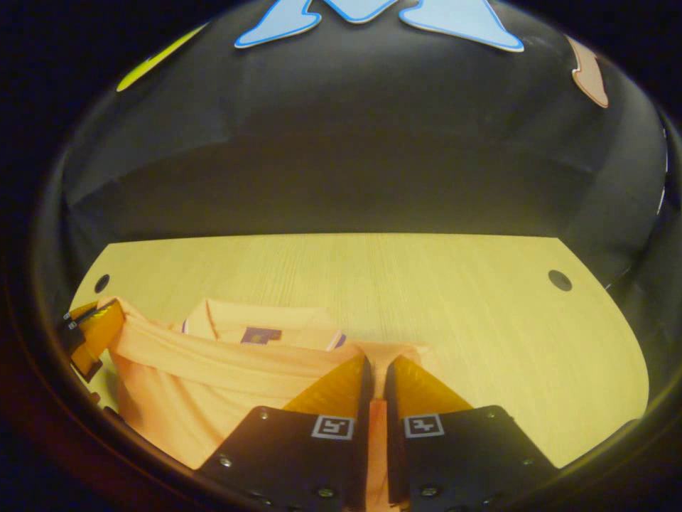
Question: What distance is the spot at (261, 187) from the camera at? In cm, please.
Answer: 28.8 cm

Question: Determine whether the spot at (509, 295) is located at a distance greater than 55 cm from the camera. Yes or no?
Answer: no

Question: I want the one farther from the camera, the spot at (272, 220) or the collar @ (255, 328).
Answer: the spot at (272, 220)

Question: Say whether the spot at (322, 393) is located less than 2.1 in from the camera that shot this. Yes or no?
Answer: no

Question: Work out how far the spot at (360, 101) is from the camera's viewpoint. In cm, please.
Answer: 19.9 cm

